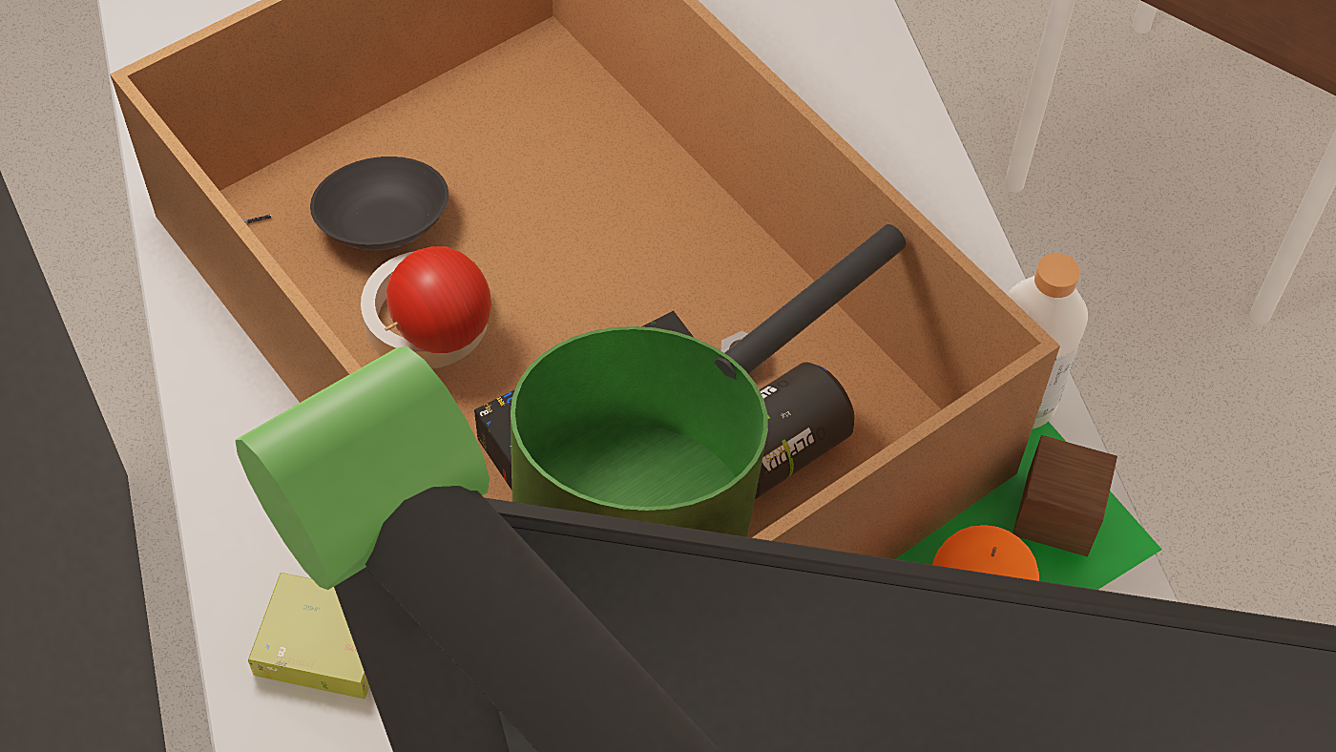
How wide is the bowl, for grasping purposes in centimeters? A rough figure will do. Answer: approx. 11cm
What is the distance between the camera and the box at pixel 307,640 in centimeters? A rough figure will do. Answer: approx. 132cm
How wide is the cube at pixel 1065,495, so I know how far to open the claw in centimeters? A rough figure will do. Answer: approx. 6cm
